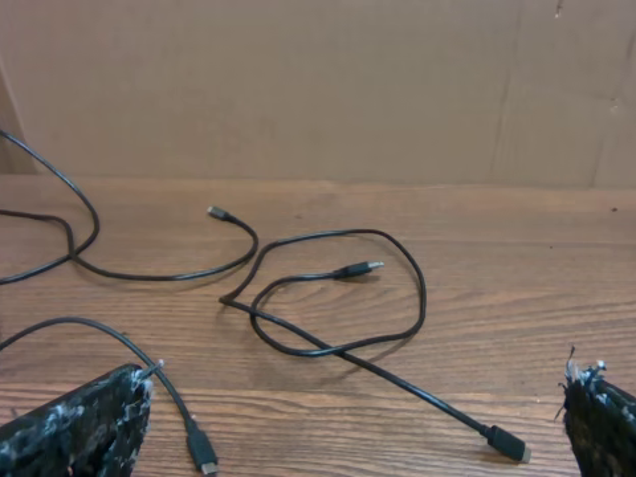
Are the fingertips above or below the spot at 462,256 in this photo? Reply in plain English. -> In the photo, the fingertips are below the spot at 462,256.
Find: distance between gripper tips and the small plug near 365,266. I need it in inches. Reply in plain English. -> roughly 13 inches
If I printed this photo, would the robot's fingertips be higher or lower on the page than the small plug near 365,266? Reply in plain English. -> In the photo, the robot's fingertips appear lower than the small plug near 365,266.
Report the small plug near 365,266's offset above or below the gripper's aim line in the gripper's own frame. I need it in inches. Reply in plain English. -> You'd move 5 inches down.
